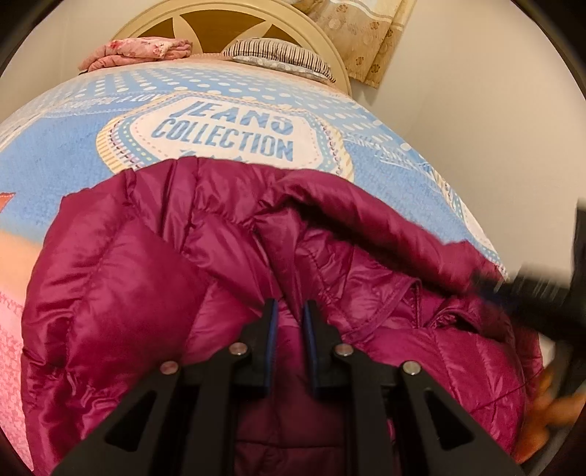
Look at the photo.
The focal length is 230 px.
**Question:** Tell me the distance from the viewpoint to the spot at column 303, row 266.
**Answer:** I'd estimate 0.125 meters.

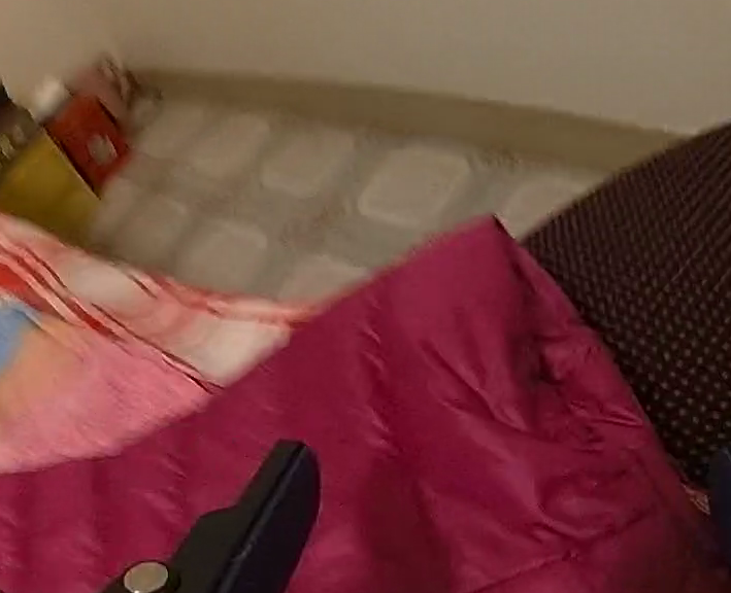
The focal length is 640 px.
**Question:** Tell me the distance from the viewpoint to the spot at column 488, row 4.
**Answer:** I'd estimate 0.962 meters.

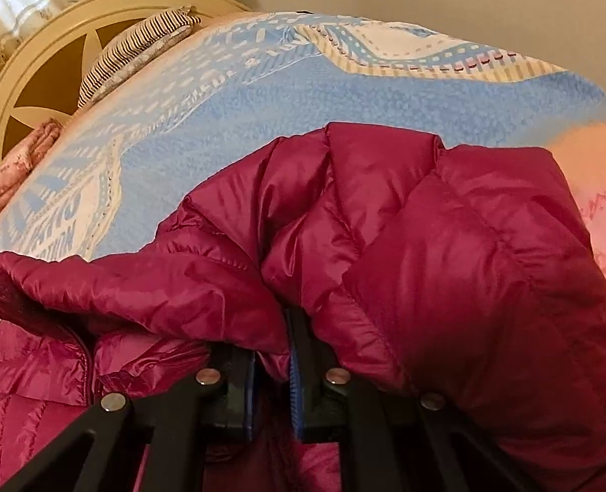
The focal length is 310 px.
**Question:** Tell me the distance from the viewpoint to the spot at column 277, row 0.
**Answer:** I'd estimate 1.248 meters.

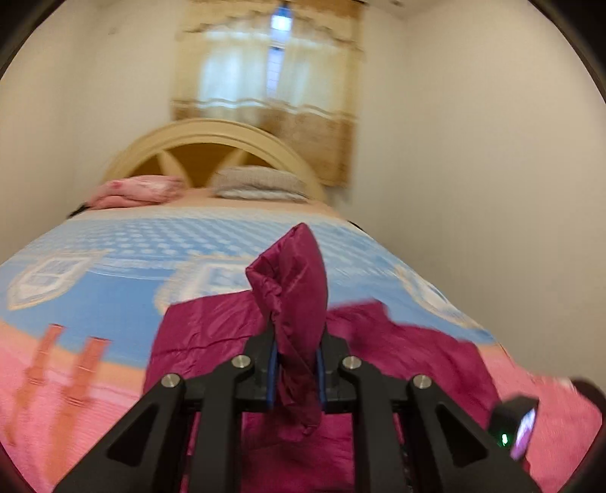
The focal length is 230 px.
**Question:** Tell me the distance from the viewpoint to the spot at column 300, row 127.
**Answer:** I'd estimate 1.548 meters.

